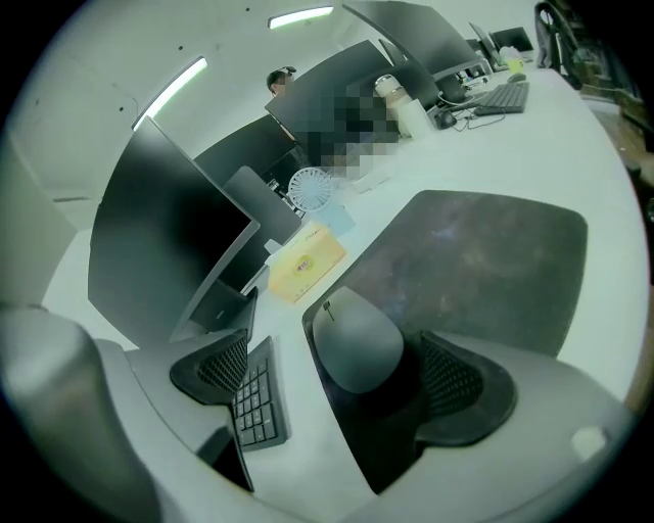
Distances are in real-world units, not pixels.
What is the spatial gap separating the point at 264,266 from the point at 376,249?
0.384 metres

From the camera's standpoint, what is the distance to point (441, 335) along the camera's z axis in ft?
0.199

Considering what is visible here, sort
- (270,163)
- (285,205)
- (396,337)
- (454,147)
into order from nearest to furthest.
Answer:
(396,337) → (454,147) → (285,205) → (270,163)

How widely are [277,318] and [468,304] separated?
25.1 centimetres

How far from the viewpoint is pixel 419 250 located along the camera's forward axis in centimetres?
14.4

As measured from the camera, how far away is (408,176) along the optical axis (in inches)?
9.91

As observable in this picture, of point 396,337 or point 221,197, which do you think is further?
point 221,197

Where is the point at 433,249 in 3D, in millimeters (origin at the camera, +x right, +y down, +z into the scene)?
(102, -8, 133)

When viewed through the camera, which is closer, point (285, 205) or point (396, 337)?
point (396, 337)

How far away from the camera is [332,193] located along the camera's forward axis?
235 mm

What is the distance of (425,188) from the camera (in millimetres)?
196

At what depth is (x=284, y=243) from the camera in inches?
18.24

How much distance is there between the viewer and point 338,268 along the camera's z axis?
8.59 inches

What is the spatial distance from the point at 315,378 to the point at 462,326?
0.135m

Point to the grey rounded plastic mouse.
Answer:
(355,336)

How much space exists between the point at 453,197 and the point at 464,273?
0.354 ft

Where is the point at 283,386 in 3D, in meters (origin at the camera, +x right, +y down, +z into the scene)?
(-0.051, 0.146, 0.141)

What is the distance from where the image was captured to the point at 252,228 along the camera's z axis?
0.789 ft
